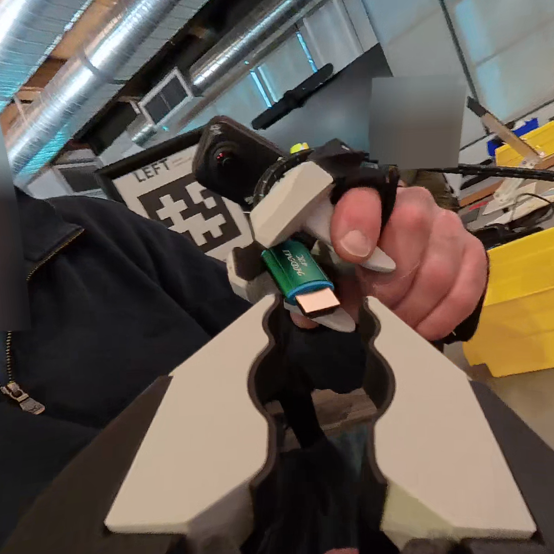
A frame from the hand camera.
**Question:** If you stretched a string from pixel column 194, row 293 straight to pixel column 495, row 344, how long would it be? No need to be exact. Write numbers in words.
**Answer:** Thirty-five centimetres.

**Question:** Tell me the distance from the viewpoint to pixel column 141, row 471. No need to be exact. Write numbers in words.
**Answer:** Seven centimetres.

**Question:** please estimate depth for pixel column 93, row 299
No need to be exact. Write numbers in words.
**Answer:** Forty centimetres.

**Question:** the camera and pixel column 317, row 152 more than 10 centimetres apart?
**Answer:** Yes.

